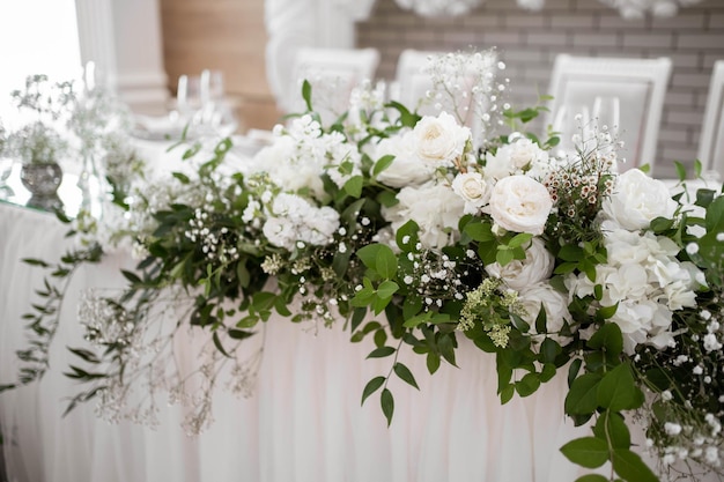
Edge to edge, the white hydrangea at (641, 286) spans 0.15m.
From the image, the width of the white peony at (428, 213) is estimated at 0.10m.
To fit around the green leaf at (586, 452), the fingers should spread 0.04m.
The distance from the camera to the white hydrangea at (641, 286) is 1.37m.
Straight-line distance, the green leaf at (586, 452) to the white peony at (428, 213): 0.40m.
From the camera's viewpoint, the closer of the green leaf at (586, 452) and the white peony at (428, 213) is the green leaf.
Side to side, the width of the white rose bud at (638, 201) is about 0.09m.
